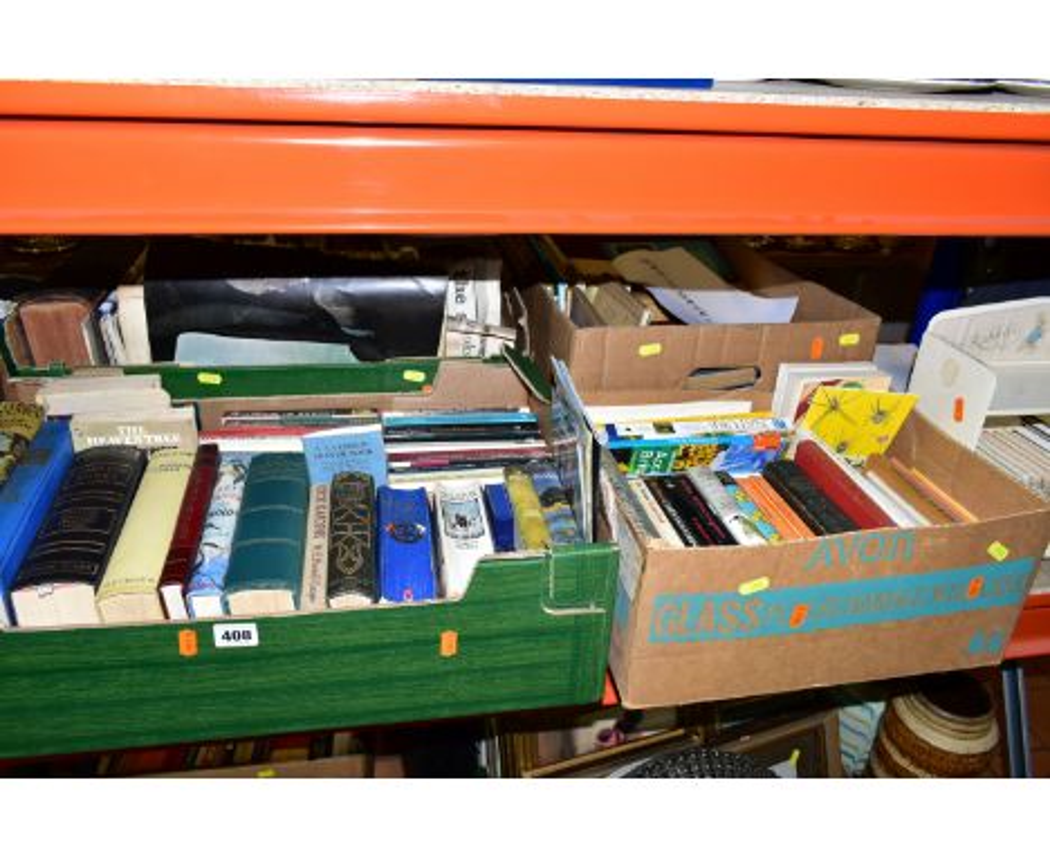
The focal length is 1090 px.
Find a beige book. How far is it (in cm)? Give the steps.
Position in the image: (144, 541)
Edge pixels: (120, 620), (176, 449)
Apparent size = sqrt((176 - 120)^2 + (620 - 449)^2) = 180 px
Real size: about 16.7 cm
Distance from the camera = focal length * real size / apparent size = 1090 * 16.7 / 180 = 101.1 cm
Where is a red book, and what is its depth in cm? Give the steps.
Position in the image: (189, 530)
Edge pixels: (169, 618), (209, 445)
Apparent size = sqrt((209 - 169)^2 + (618 - 445)^2) = 178 px
Real size: about 16.9 cm
Distance from the camera = focal length * real size / apparent size = 1090 * 16.9 / 178 = 103.5 cm
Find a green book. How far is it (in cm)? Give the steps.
Position in the image: (270, 537)
Edge pixels: (256, 613), (283, 454)
Apparent size = sqrt((283 - 256)^2 + (613 - 454)^2) = 161 px
Real size: about 15.4 cm
Distance from the camera = focal length * real size / apparent size = 1090 * 15.4 / 161 = 104.3 cm
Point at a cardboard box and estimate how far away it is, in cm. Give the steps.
Position in the image: (703, 342)
Edge pixels: (532, 342), (878, 324)
Apparent size = sqrt((878 - 532)^2 + (342 - 324)^2) = 346 px
Real size: about 38.0 cm
Distance from the camera = focal length * real size / apparent size = 1090 * 38.0 / 346 = 119.7 cm
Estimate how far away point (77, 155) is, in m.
0.771
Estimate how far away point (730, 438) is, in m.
1.159
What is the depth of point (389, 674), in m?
0.993
